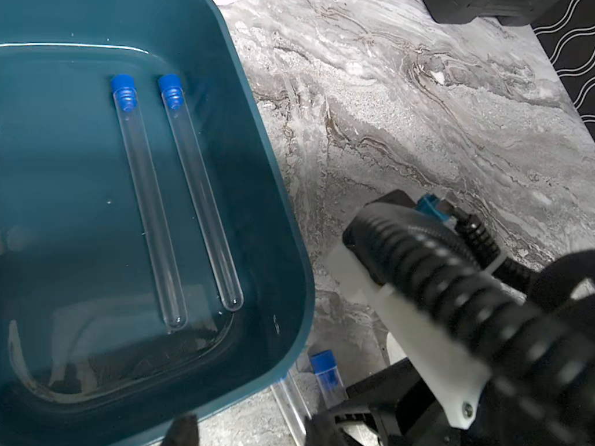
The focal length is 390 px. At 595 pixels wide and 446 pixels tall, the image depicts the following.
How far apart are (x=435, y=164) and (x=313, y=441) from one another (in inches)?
14.46

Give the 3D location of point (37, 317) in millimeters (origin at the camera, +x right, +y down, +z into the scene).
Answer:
(-135, 46, 188)

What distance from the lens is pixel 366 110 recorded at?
389 millimetres

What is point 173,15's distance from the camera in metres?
0.25

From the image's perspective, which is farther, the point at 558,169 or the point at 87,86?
the point at 558,169

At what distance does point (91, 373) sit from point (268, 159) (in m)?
0.14

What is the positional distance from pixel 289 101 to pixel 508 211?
0.888 ft

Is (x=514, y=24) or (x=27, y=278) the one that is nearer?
(x=27, y=278)

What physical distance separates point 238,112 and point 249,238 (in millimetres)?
73

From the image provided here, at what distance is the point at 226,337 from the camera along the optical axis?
0.23m

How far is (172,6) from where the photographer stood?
24.6 centimetres

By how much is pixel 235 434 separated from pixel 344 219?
173mm

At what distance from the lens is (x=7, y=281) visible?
0.19 meters

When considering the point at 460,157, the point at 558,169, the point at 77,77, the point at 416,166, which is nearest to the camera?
the point at 77,77

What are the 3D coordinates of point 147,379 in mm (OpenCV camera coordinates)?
(-84, 80, 206)

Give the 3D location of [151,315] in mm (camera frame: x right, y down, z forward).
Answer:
(-86, 50, 218)

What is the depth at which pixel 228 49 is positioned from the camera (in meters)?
0.24

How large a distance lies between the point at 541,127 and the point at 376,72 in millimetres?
280

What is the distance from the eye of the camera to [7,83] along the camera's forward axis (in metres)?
0.22

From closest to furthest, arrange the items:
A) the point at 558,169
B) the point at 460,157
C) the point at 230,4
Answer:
the point at 230,4 → the point at 460,157 → the point at 558,169

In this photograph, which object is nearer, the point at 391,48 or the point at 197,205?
the point at 197,205

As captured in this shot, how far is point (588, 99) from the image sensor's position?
26.29 inches

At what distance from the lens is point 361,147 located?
36.7 cm
